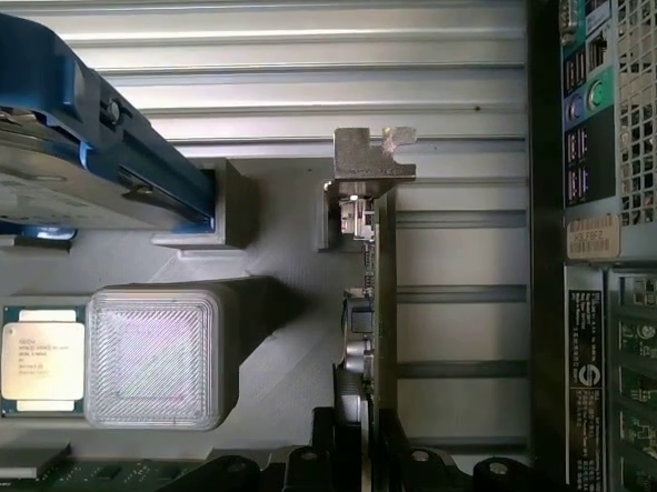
Camera distance of point (x=193, y=188)? 15.5 cm
What is the direct line distance between point (x=11, y=49) and point (x=364, y=370)? 11.6 cm
Point (x=224, y=76) is how far from the camera? 22.9 cm
